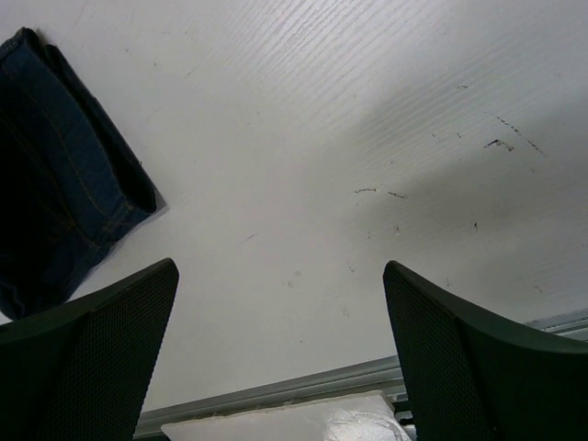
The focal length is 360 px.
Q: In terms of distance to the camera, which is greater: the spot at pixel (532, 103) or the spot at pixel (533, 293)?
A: spot at pixel (533, 293)
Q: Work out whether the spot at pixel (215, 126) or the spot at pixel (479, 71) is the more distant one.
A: spot at pixel (215, 126)
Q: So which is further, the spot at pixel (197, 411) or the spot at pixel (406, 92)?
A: spot at pixel (197, 411)
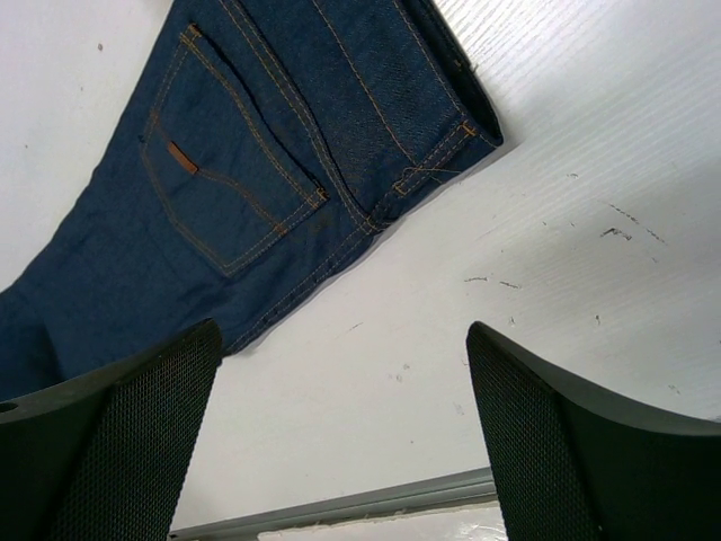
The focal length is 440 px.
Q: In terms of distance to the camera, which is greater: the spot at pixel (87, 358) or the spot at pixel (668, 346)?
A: spot at pixel (87, 358)
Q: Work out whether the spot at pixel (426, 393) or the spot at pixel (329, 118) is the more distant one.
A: spot at pixel (426, 393)
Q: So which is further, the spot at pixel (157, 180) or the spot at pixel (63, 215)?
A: spot at pixel (63, 215)
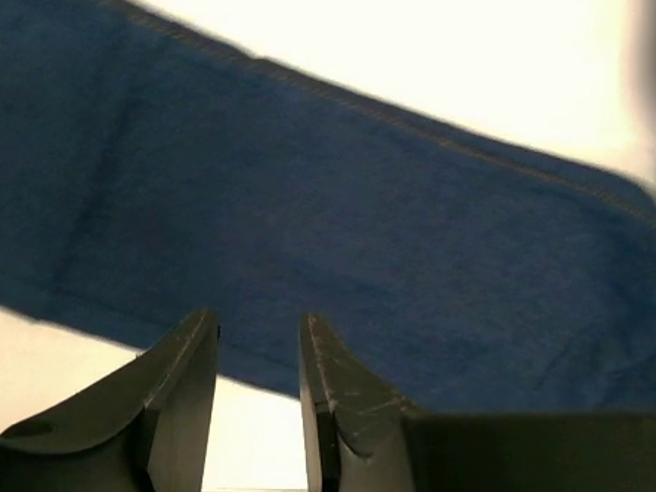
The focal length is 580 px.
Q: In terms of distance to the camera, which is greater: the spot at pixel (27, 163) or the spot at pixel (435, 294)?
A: spot at pixel (435, 294)
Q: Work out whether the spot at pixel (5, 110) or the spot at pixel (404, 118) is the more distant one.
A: spot at pixel (404, 118)
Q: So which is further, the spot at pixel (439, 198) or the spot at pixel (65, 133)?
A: spot at pixel (439, 198)
